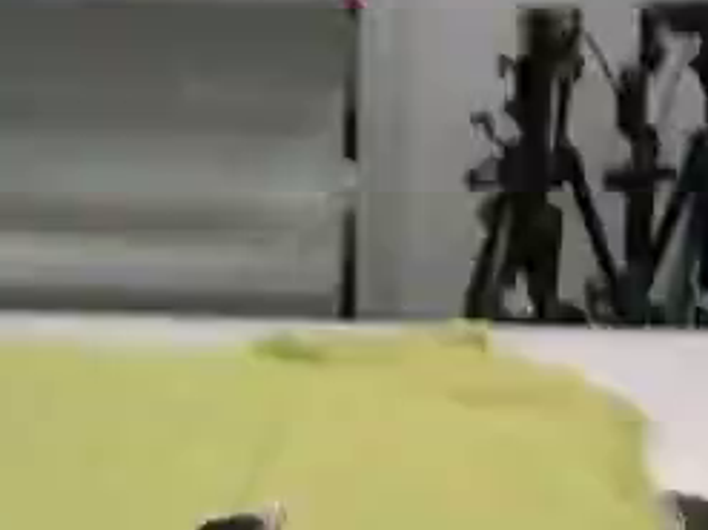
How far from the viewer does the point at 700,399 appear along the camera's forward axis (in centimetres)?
54.0

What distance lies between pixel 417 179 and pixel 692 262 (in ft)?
1.767

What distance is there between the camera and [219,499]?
43.3 centimetres

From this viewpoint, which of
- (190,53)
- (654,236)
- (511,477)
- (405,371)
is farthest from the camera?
(190,53)

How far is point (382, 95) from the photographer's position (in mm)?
1664

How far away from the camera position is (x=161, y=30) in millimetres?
1501

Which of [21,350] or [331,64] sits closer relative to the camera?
[21,350]

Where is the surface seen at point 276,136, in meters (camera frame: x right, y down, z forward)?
(-0.116, -0.200, 1.529)

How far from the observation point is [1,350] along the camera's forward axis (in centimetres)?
60.6

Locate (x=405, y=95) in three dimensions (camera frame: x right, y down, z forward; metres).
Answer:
(0.094, -0.290, 1.665)

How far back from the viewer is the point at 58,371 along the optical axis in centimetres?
57.6

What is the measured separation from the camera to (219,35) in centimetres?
150.0

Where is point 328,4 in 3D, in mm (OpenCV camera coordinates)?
(-34, -392, 1475)

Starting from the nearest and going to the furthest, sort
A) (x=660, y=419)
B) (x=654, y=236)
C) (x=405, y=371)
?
(x=660, y=419) < (x=405, y=371) < (x=654, y=236)

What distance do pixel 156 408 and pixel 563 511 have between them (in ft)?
0.759

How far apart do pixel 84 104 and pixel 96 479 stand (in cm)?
117.2

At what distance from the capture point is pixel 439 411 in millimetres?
525

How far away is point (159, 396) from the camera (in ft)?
1.775

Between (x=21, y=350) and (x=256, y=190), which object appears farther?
(x=256, y=190)

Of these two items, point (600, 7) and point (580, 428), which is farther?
point (600, 7)

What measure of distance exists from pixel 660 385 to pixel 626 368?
1.20 inches

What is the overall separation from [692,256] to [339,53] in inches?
24.26

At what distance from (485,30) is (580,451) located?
1276 millimetres
